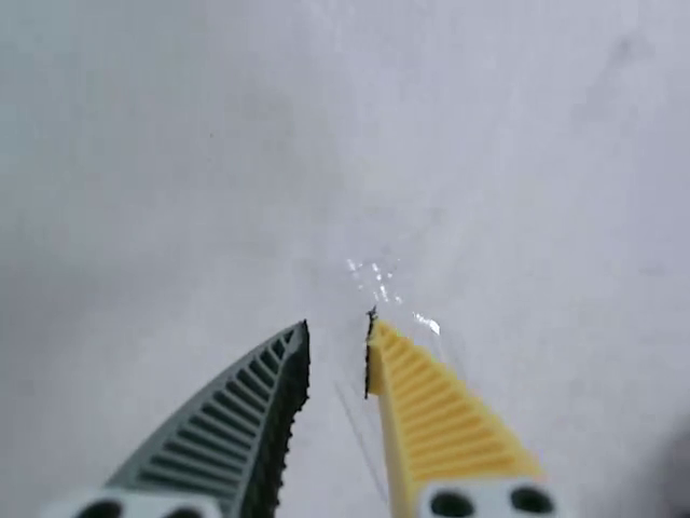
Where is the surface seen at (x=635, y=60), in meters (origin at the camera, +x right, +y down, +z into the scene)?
(0.116, -0.080, 0.196)

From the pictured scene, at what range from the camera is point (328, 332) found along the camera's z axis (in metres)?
0.17

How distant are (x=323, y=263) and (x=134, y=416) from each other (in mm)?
82

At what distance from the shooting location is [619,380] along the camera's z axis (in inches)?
7.57

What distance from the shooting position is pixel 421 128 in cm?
18.1

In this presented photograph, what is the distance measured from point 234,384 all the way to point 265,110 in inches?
4.19

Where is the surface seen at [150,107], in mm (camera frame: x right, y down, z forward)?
(-67, -52, 167)

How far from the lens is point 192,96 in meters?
0.17

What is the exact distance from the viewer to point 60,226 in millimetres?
162

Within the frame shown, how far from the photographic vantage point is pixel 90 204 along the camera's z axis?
0.16 meters

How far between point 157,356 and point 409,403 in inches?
3.96

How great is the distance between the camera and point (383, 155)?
0.18 meters

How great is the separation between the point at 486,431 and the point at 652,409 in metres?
0.14

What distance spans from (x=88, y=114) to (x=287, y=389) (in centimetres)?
12.0

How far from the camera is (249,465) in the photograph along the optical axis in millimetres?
83

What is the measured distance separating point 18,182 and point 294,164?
9.0 cm

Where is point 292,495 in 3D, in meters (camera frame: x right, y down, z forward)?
(-0.019, 0.082, 0.172)

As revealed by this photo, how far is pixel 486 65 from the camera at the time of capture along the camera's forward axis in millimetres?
186
